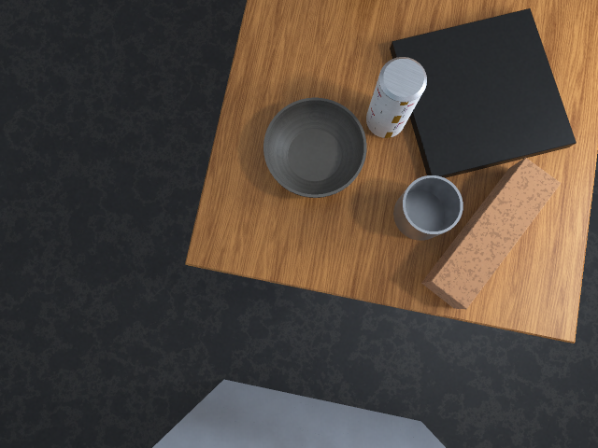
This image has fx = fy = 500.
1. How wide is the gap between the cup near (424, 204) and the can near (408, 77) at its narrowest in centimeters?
7 cm
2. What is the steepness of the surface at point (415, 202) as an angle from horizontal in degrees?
0 degrees
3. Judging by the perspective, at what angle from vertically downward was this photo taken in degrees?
9 degrees
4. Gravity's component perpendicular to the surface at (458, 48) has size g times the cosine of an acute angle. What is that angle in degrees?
0 degrees
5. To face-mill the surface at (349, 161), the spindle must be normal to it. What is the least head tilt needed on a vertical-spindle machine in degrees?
42 degrees
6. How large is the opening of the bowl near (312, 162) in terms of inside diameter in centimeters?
12 cm
